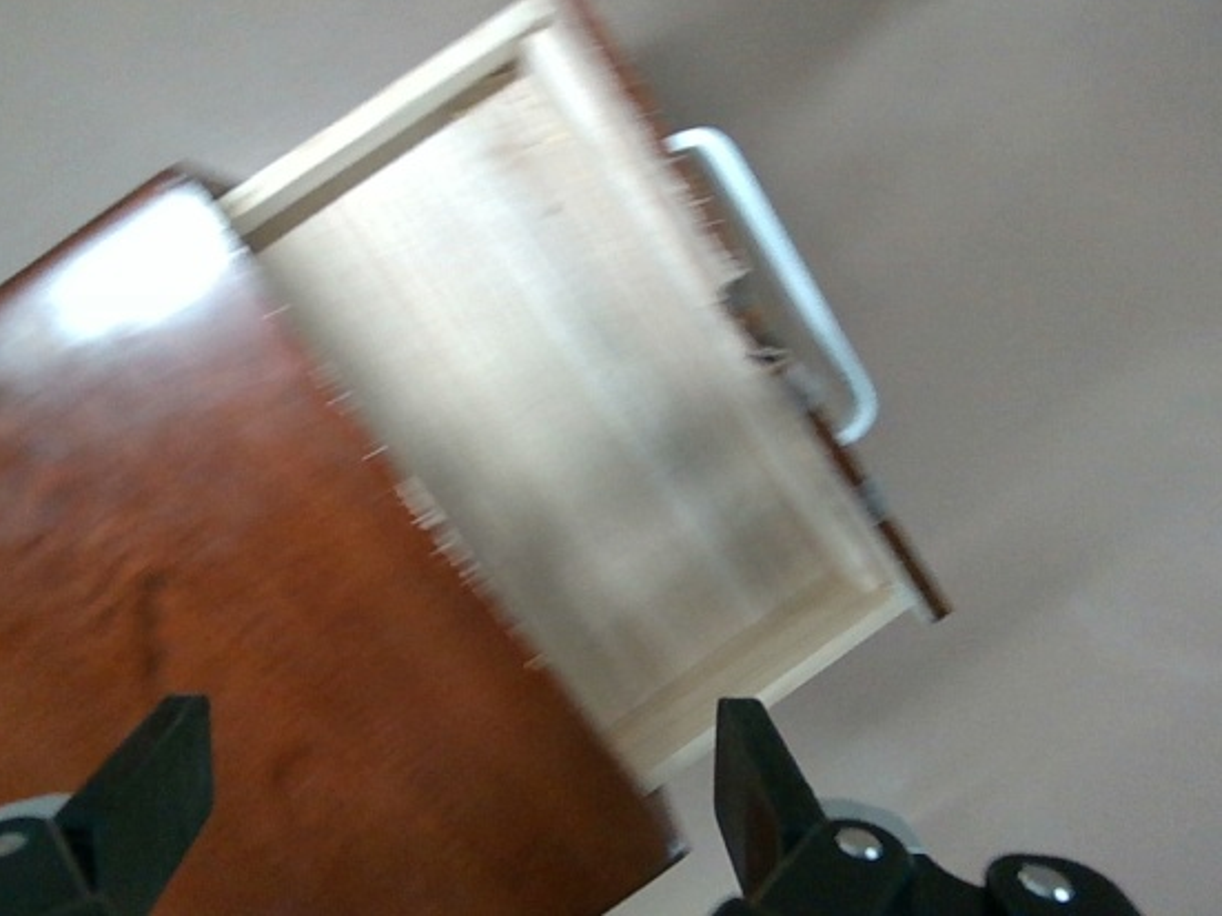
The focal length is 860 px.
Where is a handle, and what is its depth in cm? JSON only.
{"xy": [713, 149], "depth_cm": 38.8}
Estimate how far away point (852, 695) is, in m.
0.591
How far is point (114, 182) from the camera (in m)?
0.497
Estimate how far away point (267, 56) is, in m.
0.493
